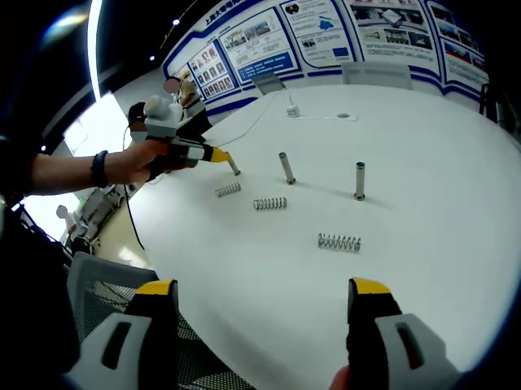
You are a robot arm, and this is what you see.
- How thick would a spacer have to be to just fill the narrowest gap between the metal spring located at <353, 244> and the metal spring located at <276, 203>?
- 7.5 centimeters
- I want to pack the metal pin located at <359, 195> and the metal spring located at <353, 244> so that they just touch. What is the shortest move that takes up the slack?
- 6.2 centimeters
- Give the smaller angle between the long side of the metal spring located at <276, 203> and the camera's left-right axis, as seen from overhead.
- 8 degrees
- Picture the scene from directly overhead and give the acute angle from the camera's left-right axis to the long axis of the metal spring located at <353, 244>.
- 23 degrees
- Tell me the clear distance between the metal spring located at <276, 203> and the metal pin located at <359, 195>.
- 10.1 centimeters
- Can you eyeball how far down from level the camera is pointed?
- 39 degrees
